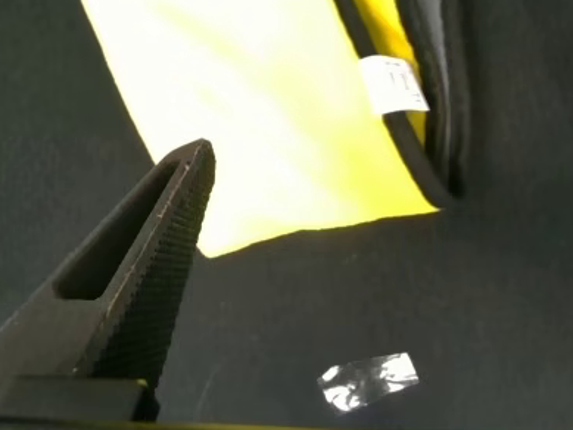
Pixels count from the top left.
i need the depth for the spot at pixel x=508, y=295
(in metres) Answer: 0.260 m or so.
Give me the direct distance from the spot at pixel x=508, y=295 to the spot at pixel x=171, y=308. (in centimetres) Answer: Looks like 22.2 cm.
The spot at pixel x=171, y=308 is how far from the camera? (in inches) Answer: 3.9 in from the camera.
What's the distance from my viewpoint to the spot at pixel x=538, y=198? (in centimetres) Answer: It's 24.2 cm away.
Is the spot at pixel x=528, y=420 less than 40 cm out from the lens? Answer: Yes.
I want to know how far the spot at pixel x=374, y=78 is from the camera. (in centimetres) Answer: 18.7 cm, roughly.
